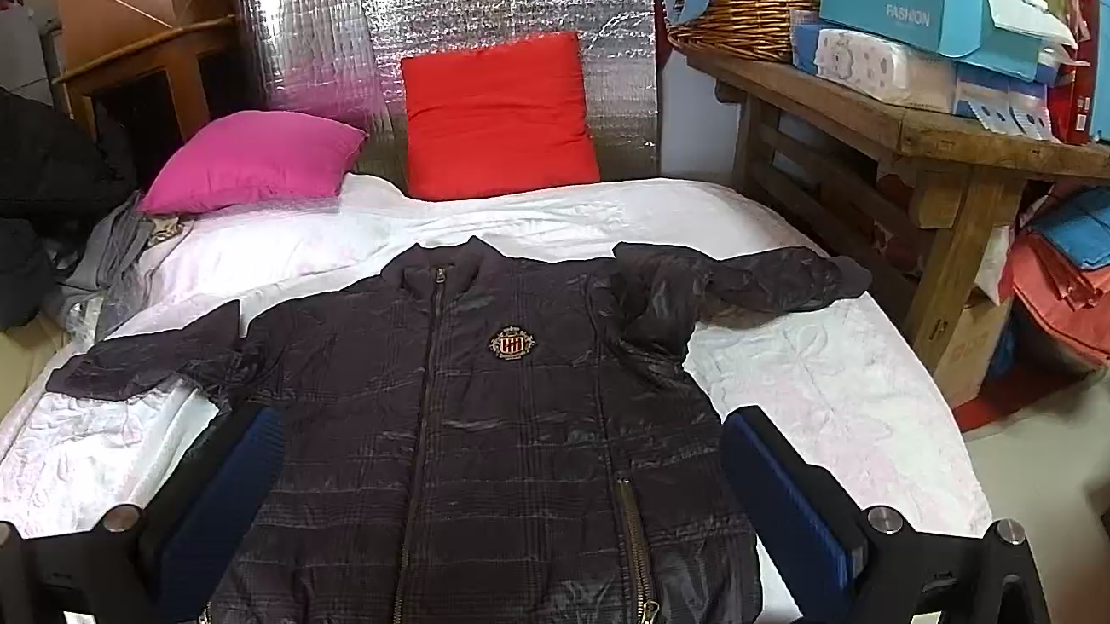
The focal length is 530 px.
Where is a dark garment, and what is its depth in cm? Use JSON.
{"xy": [500, 514], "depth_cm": 36.1}
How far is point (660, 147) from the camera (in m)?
1.256
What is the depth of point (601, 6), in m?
1.071
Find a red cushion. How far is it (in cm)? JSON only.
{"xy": [495, 118], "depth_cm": 106.4}
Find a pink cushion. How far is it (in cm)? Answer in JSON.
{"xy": [244, 156], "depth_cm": 80.8}
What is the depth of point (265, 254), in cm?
81.1
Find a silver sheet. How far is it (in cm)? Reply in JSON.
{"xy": [334, 14], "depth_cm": 108.8}
